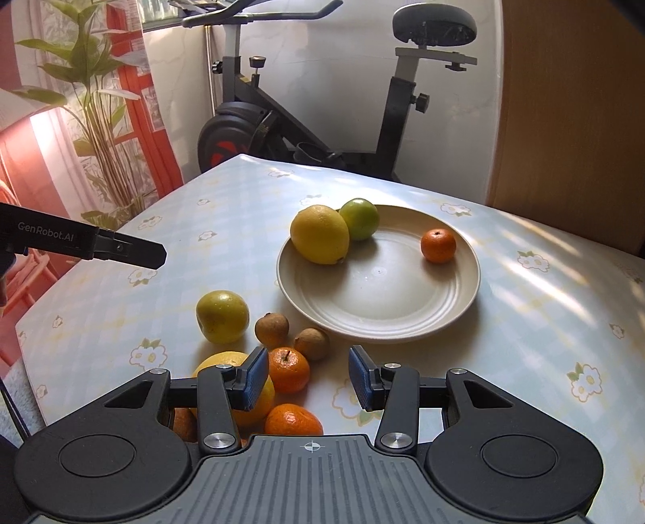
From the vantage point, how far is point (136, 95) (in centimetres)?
62.7

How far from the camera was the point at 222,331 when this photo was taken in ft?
0.786

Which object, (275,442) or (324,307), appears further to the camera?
(324,307)

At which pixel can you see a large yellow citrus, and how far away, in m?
[319,234], 0.289 m

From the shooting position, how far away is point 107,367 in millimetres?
249

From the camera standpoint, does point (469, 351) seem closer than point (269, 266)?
Yes

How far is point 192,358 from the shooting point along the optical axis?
9.96 inches

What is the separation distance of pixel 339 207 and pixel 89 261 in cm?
41.2

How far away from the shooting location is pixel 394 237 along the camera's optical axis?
336 millimetres

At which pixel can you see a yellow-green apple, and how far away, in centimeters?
[222,317], 23.8 centimeters

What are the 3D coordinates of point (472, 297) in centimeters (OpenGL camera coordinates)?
(13.8, -1.2, -22.8)

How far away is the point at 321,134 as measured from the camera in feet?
3.680

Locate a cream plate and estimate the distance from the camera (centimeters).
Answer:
(464, 298), 23.8 centimeters

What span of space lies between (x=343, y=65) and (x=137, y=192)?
829 millimetres

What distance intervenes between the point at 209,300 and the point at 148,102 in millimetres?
793

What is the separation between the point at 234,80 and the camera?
0.829 meters

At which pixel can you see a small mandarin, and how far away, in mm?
[438, 245], 281 mm

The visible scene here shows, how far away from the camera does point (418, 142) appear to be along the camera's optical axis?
0.941 meters

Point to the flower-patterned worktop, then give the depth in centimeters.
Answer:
(544, 306), 23.8 centimeters

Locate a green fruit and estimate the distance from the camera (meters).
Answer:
(360, 219), 0.315 meters

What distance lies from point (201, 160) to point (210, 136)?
0.476ft

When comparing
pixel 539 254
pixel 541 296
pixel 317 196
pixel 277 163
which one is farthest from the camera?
pixel 277 163

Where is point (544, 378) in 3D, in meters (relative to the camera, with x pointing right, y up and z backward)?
(0.198, -0.080, -0.187)
